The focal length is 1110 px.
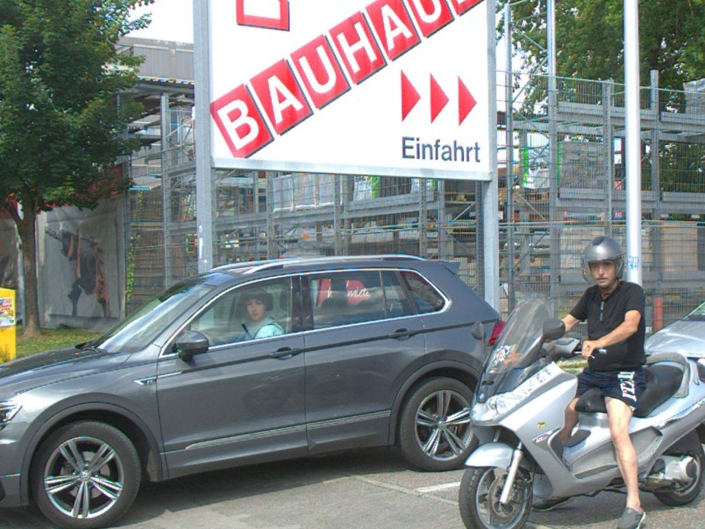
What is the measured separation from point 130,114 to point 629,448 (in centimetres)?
2126

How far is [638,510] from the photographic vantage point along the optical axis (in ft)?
20.7

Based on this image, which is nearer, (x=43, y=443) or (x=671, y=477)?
(x=671, y=477)

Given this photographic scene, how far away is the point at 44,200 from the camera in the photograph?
27043mm

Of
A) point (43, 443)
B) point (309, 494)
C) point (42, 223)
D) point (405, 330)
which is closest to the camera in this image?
point (43, 443)

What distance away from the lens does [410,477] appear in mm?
8025

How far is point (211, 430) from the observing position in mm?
7740

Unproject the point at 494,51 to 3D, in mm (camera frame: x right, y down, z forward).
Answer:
(1852, -2649, 14525)

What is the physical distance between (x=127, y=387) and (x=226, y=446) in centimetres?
84

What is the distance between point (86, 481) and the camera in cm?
747

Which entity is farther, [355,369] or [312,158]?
[312,158]

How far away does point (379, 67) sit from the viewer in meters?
13.6

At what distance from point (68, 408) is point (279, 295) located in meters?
1.81

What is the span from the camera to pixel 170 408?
7612 mm

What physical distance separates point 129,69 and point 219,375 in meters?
19.7

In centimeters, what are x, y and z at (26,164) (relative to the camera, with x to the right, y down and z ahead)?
(-728, -212, 2514)

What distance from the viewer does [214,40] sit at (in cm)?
1251

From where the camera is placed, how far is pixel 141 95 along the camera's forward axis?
31.5 meters

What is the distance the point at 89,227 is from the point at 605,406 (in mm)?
24653

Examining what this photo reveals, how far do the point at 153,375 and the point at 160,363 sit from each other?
0.32ft

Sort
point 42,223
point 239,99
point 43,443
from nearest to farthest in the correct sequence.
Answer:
point 43,443
point 239,99
point 42,223

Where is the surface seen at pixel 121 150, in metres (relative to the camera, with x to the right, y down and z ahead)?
(-5.50, -2.58, 26.76)
